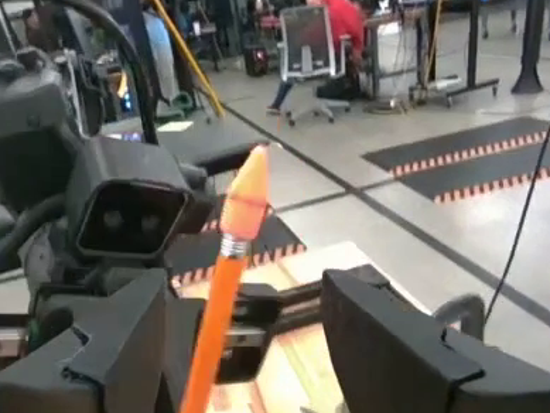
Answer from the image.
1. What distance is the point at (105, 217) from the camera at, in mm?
195 millimetres
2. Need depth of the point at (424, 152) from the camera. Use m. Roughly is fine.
3.81 metres
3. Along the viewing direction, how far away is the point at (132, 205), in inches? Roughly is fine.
8 inches
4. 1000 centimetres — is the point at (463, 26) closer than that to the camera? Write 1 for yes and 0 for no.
1
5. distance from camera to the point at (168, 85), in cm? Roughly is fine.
145 centimetres
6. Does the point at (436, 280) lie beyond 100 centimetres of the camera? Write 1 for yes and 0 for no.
1
